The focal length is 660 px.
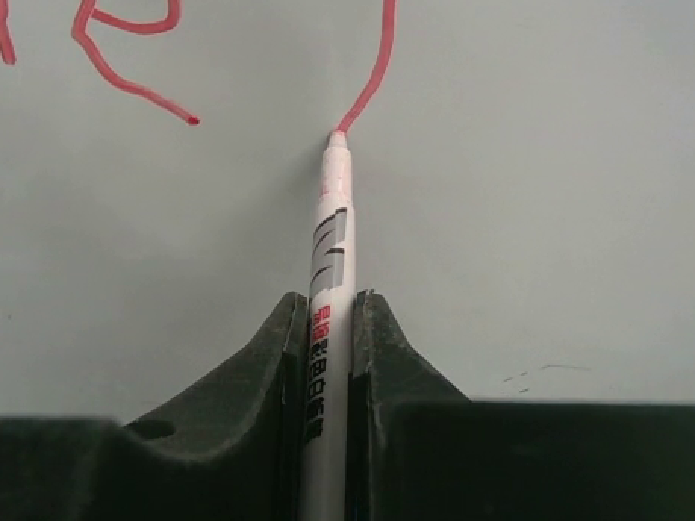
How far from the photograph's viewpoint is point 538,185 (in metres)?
0.197

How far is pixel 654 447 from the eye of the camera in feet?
0.106

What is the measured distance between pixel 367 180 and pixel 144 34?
73mm

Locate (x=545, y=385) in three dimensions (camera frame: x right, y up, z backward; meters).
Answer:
(0.086, -0.054, -0.284)

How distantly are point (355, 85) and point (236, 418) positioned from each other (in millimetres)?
112

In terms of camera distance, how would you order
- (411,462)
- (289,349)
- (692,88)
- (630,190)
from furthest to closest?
1. (630,190)
2. (692,88)
3. (289,349)
4. (411,462)

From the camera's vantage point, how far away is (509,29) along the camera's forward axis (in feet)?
0.521

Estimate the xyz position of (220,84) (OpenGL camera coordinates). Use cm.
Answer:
(-3.3, 4.6, -16.9)

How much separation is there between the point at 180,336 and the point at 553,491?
9.00 inches

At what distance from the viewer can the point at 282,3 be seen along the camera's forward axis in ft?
0.503

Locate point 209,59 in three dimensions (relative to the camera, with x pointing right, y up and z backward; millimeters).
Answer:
(-35, 51, -164)

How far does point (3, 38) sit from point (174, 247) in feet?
0.260

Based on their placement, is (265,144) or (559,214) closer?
(265,144)

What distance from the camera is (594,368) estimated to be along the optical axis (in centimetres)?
27.6

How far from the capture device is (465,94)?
0.568 feet

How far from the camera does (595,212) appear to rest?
0.207 metres

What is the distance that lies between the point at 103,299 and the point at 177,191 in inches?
2.34

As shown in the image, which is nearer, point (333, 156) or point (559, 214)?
point (333, 156)

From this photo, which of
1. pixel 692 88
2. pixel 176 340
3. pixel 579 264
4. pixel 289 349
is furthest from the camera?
pixel 176 340

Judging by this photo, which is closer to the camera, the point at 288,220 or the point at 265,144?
the point at 265,144

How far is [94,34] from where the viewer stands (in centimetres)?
15.8

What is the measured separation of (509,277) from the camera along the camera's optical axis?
0.229 meters

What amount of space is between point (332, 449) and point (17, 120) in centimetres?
13.0
